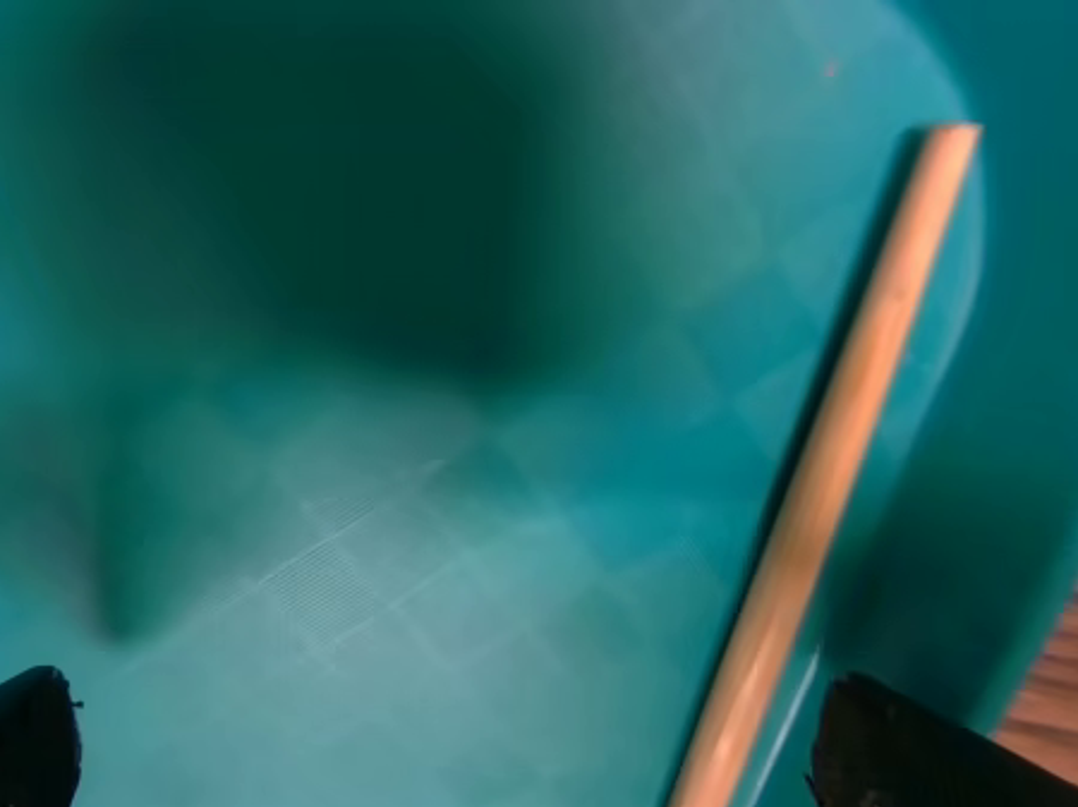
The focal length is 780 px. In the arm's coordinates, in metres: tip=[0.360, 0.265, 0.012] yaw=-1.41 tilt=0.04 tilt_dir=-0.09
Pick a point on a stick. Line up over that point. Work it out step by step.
Stick: at (798, 542)
Where the gripper would land: (441, 642)
Gap right in the picture ≈ 0.045 m
Gap up in the picture ≈ 0.018 m
Picture right, in the arm's axes = (cos(yaw), sin(yaw)) = (cos(-1.41), sin(-1.41)) = (0.160, -0.987)
Picture up, in the arm's axes = (-sin(yaw), cos(yaw)) = (0.987, 0.160)
Move = gap right × picture right + gap up × picture up = 0.045 × (0.160, -0.987) + 0.018 × (0.987, 0.160) = (0.025, -0.042) m
New position = tip + move = (0.360, 0.265) + (0.025, -0.042) = (0.385, 0.223) m
Length of the move = √(0.025² + (-0.042)²) = 0.049 m
Lined up to begin with (within 0.02 m)? 0.049 ≥ 0.02, so no
